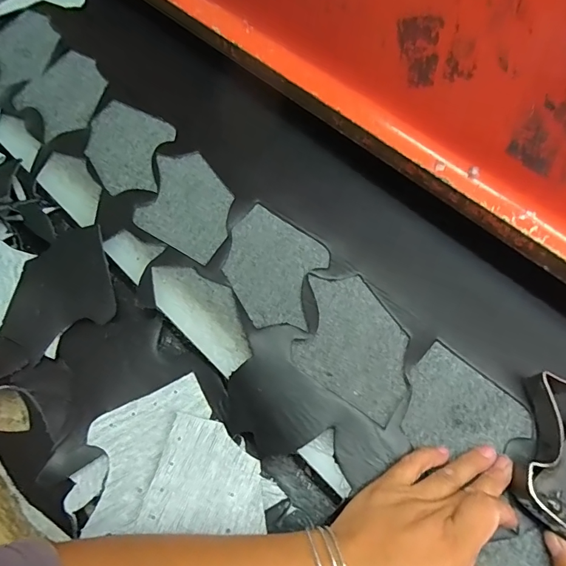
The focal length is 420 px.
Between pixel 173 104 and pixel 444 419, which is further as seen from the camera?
pixel 173 104

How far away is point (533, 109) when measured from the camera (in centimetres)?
28.9

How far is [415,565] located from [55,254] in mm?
411

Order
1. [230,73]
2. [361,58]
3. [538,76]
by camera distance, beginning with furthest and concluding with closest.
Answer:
[230,73] > [361,58] > [538,76]

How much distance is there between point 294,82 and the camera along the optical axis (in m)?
0.42

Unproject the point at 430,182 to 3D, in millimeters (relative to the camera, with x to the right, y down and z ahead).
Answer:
(134, -91, 376)

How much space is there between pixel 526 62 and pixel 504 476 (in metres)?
0.30

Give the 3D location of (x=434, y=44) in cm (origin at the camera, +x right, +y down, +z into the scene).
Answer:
(11.2, -17.7, 30.8)

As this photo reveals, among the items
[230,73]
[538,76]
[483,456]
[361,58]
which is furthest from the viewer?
[230,73]

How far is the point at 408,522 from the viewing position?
0.28 m

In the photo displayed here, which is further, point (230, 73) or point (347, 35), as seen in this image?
point (230, 73)

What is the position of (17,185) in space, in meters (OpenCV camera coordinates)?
(-0.311, -0.114, 0.487)

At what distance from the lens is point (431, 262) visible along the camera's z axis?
0.41 metres

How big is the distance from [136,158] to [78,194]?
74mm

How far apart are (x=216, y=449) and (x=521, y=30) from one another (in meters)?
0.38

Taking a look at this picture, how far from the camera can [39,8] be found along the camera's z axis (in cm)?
56.1

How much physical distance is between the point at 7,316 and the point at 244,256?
239 millimetres

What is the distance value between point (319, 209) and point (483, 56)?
197 mm

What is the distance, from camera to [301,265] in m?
0.41

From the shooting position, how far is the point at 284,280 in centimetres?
40.6

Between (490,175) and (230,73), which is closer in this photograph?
(490,175)

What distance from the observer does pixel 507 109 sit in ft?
0.99

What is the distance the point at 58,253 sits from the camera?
1.395 feet
